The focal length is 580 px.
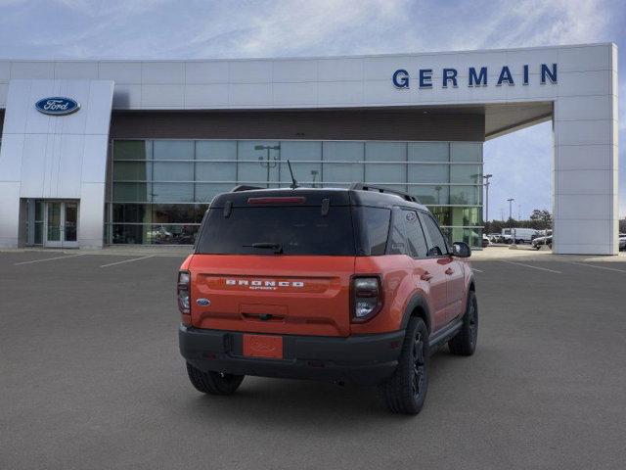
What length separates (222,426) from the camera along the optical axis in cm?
425

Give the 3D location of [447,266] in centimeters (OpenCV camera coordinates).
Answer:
(134, 32, 575)

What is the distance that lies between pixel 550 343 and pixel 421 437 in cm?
393

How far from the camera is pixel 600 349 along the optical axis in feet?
22.7

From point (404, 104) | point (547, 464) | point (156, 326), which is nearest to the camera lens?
point (547, 464)

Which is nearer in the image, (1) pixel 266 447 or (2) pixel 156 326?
(1) pixel 266 447

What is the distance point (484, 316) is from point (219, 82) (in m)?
22.7

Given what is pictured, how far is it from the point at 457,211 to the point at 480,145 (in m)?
3.56

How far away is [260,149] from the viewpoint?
1187 inches

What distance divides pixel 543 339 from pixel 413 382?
376cm

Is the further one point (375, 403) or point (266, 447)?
point (375, 403)

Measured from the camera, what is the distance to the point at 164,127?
99.7 ft

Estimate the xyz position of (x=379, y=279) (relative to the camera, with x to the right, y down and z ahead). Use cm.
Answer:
(46, 31, 405)

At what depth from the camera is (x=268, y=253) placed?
4.29 meters

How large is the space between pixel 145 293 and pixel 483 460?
9.79m

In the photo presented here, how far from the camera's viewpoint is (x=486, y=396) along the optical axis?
5.00 m

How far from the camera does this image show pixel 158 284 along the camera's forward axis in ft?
45.9

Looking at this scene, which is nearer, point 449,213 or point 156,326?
point 156,326

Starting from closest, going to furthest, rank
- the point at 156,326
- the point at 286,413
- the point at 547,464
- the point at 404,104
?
the point at 547,464 → the point at 286,413 → the point at 156,326 → the point at 404,104

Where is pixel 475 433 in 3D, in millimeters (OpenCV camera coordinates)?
(1156, 1406, 4098)

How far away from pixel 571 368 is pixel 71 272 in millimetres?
14425

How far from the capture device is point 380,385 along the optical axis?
4402mm

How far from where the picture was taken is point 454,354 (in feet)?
21.8
